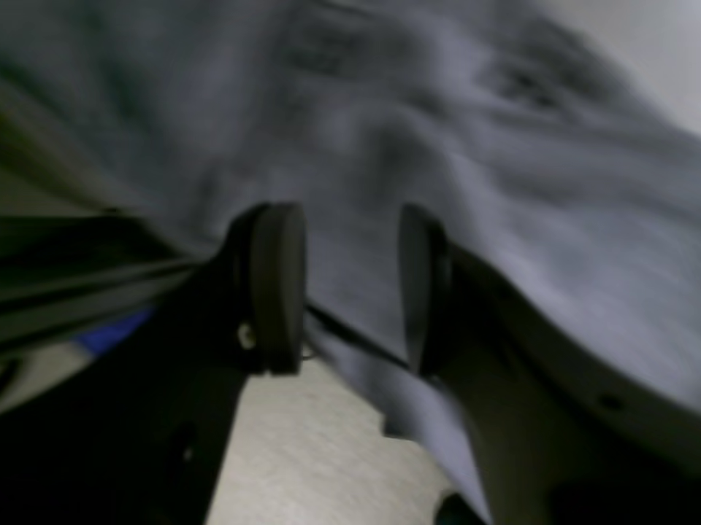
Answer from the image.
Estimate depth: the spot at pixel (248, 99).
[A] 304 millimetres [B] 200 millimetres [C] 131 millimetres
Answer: B
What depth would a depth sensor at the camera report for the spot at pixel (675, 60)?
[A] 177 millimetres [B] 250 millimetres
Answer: A
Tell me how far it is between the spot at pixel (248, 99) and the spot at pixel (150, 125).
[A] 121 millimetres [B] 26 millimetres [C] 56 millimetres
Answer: C
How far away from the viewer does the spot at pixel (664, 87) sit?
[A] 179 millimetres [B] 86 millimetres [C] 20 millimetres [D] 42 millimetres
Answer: A
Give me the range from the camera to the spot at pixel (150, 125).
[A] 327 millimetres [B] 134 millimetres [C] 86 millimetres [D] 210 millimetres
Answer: D
